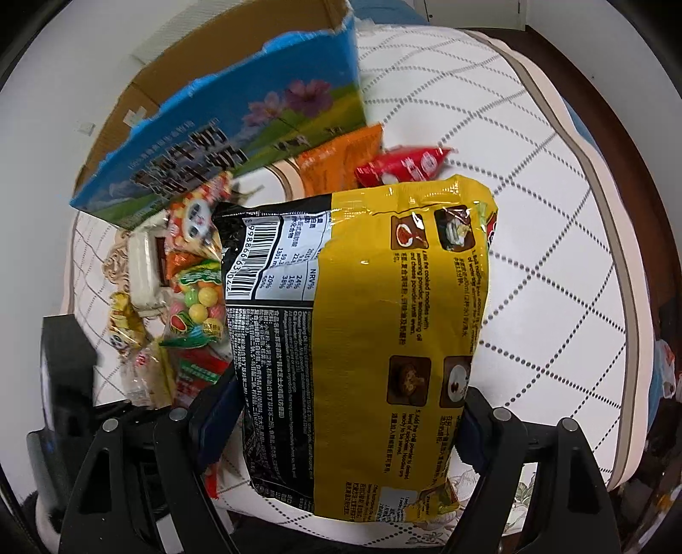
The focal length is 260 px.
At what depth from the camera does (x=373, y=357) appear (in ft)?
0.258

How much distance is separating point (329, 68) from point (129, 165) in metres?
0.184

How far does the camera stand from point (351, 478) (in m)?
0.081

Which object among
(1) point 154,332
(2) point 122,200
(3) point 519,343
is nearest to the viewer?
(3) point 519,343

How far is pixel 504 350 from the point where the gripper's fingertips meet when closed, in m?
0.105

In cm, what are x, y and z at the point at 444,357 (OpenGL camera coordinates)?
(3.2, -2.1, -7.5)

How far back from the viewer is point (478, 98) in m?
0.146

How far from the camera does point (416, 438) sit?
0.076 meters

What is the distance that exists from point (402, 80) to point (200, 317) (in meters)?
0.272

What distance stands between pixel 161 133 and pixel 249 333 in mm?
175

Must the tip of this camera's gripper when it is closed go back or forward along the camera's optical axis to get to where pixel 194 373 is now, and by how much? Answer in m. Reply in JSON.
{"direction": "forward", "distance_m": 0.081}

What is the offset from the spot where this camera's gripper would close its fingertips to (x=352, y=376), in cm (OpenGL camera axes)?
(0.3, 0.9, 4.9)

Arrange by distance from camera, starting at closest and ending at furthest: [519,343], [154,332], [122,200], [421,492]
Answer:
[421,492] → [519,343] → [122,200] → [154,332]

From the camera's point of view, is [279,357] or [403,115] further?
[403,115]

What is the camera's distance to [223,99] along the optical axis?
129 millimetres

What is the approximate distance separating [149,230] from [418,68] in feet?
1.038

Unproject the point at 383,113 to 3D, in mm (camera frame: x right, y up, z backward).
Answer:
(35, 137, -169)

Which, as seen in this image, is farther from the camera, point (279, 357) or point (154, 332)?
point (154, 332)

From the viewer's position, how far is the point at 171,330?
226mm

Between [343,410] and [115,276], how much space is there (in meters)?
0.349

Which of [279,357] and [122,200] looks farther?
[122,200]

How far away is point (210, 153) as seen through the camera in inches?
7.05

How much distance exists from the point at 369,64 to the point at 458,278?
232 millimetres

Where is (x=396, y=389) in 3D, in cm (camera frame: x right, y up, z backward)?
(1.8, -3.1, -7.7)

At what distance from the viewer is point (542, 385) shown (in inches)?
5.14

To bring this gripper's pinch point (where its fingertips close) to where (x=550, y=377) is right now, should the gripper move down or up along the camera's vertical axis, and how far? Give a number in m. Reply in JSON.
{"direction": "down", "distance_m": 0.025}

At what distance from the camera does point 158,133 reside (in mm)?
137
